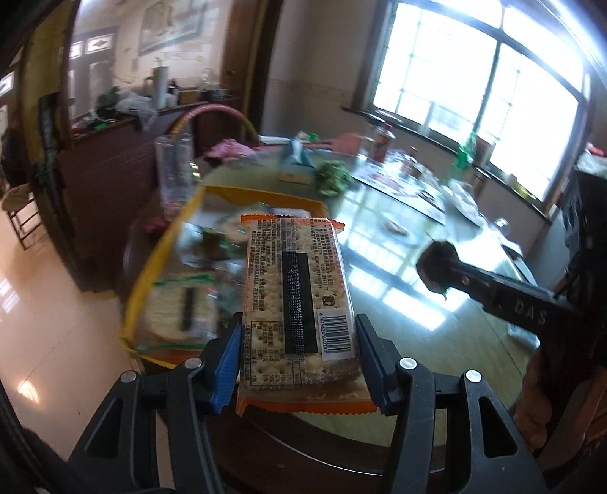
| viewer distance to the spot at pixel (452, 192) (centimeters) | 70.6 |
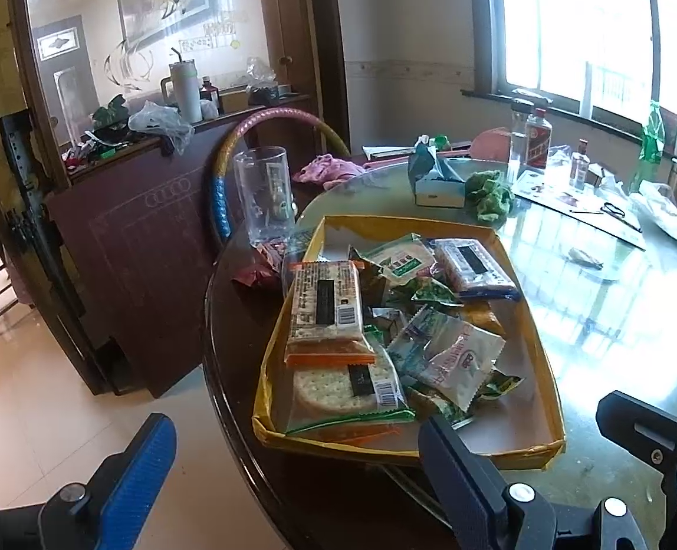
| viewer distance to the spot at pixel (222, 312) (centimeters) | 43.3 |
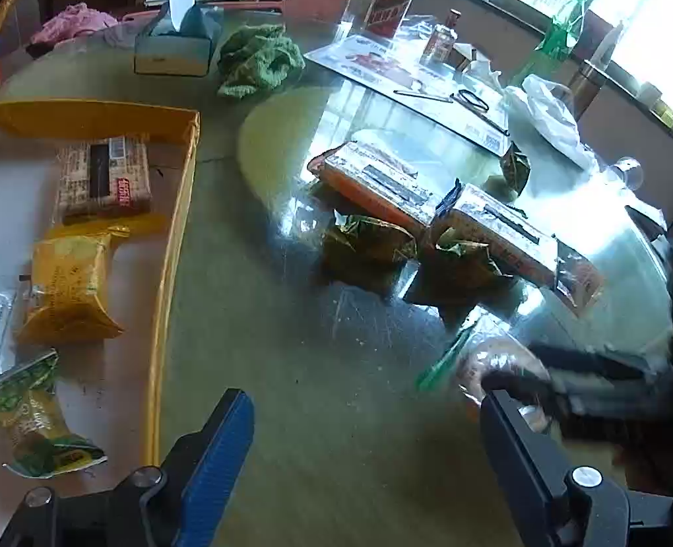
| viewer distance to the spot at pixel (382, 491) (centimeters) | 22.4 |
